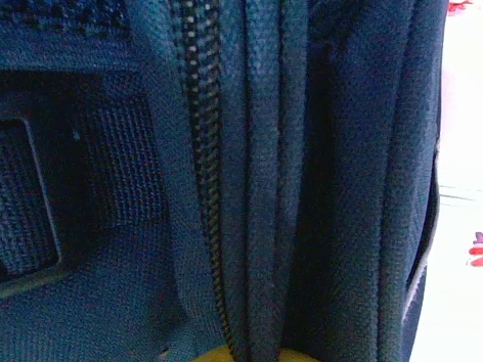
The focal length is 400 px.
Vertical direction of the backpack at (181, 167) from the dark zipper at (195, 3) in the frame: down
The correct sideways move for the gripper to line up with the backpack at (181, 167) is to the left.
